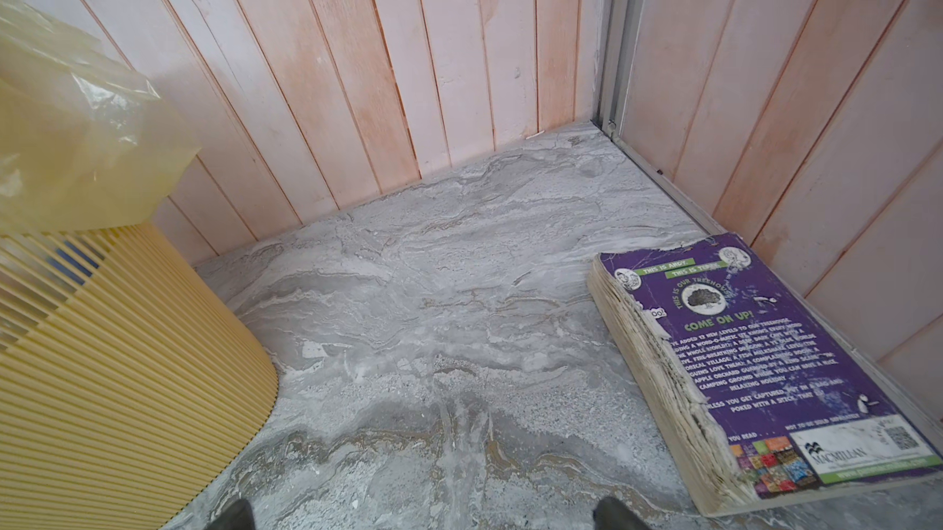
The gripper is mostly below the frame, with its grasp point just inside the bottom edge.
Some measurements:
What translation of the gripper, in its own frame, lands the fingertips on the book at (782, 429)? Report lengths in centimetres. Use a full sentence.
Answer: In the tool frame, the offset from the fingertips to the book at (782, 429) is 23.0 centimetres right, 7.6 centimetres down and 10.7 centimetres forward.
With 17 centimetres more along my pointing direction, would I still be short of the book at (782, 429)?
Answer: no
